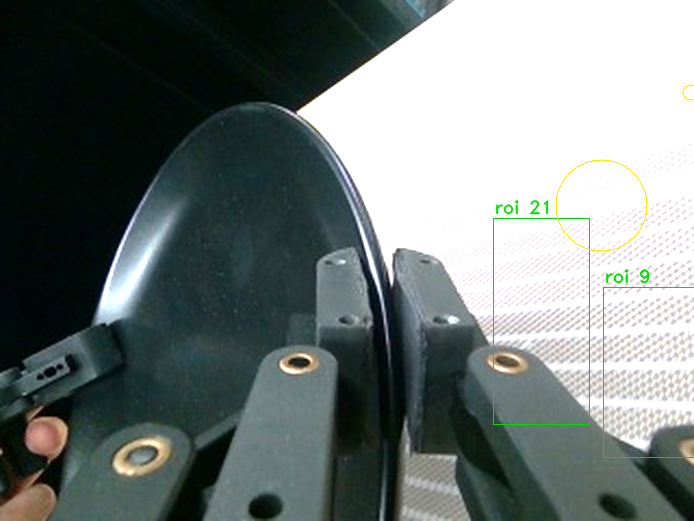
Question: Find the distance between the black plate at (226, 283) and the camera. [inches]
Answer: 7.4

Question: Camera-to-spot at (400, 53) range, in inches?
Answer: 14.8

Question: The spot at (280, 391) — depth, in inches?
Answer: 2.4

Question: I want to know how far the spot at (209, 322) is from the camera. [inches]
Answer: 7.5

